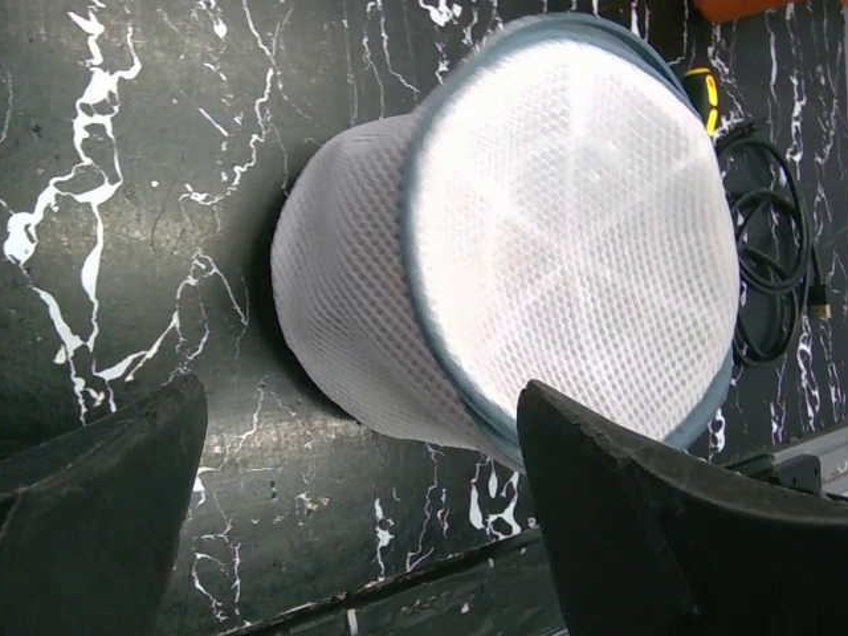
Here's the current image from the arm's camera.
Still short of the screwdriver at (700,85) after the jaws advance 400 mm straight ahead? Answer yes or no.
no
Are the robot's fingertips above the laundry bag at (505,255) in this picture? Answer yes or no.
no
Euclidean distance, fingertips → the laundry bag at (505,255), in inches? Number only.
3.3
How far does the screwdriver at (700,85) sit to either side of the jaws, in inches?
9.8 to the right
